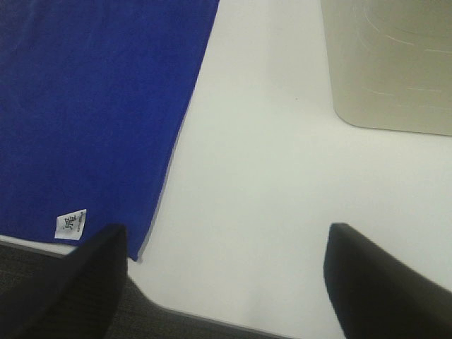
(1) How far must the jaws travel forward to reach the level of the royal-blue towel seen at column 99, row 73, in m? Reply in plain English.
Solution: That'd be 0.370 metres.
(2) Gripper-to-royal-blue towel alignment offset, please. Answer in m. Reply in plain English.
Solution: 0.155 metres to the left and 0.009 metres up, then it's aligned.
